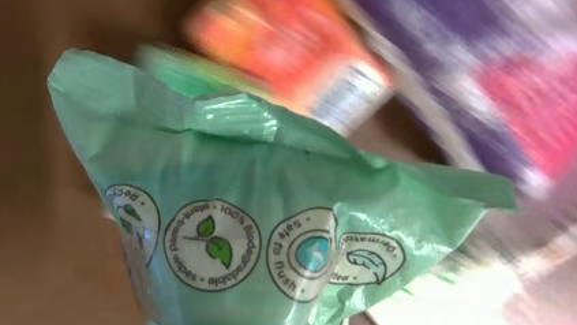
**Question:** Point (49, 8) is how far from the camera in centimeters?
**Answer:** 18.6 cm.

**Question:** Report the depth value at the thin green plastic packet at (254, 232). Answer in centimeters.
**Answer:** 7.0 cm.

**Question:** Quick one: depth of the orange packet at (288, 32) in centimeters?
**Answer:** 18.6 cm.

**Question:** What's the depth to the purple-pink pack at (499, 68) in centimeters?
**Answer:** 17.8 cm.

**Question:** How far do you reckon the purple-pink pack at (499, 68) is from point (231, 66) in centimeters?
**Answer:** 10.4 cm.

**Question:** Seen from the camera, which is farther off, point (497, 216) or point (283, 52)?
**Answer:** Point (497, 216).

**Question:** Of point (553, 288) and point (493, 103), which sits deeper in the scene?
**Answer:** Point (553, 288).

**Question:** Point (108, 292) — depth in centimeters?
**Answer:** 20.8 cm.

